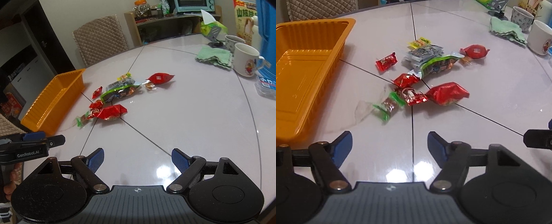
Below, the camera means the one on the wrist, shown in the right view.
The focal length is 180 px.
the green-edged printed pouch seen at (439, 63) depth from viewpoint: 0.302 m
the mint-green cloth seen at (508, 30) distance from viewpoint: 0.434 m
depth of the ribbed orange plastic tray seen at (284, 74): 0.283 m
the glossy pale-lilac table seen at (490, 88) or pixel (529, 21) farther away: pixel (529, 21)
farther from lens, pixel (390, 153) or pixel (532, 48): pixel (532, 48)
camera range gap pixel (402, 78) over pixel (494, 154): 0.194 m
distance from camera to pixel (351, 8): 0.925 m
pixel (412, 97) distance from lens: 0.254 m
